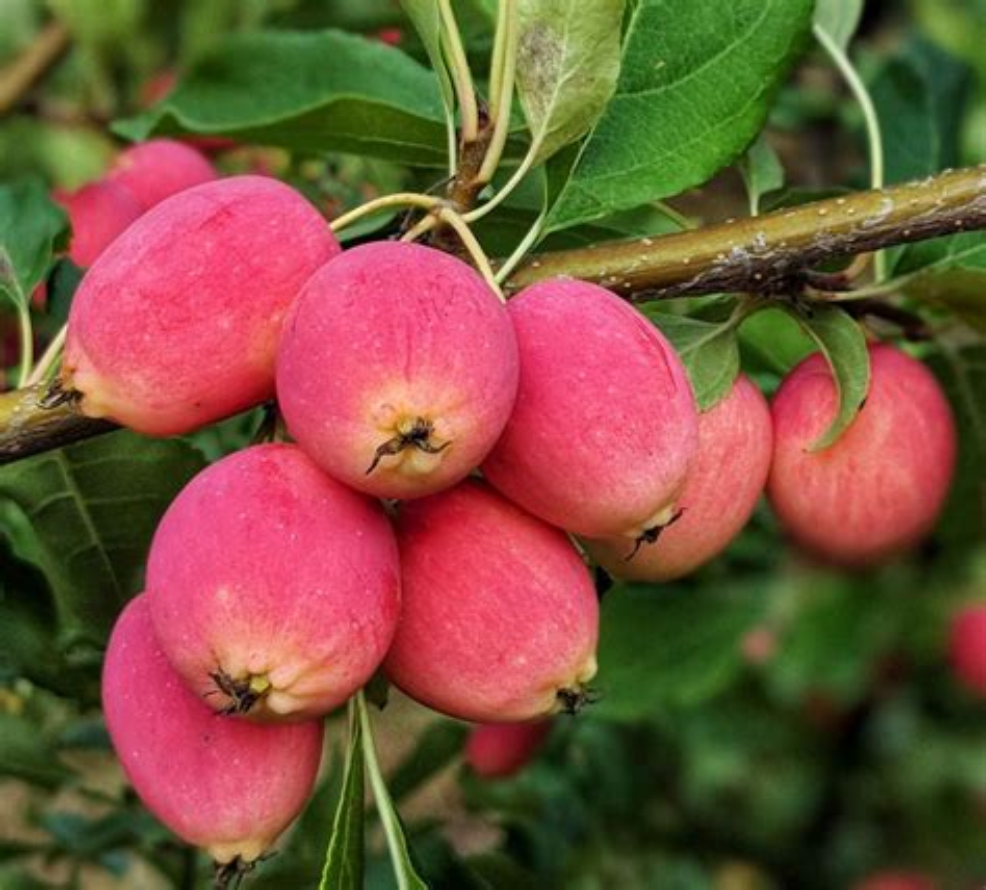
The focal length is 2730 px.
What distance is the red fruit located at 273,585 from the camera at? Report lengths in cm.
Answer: 34.6
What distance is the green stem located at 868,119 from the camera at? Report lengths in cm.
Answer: 46.0
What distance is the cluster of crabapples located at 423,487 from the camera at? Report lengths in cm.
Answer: 35.2
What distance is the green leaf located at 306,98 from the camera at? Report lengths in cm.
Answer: 50.6
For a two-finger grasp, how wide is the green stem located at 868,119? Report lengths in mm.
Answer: 2
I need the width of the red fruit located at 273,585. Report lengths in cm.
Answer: 3.5
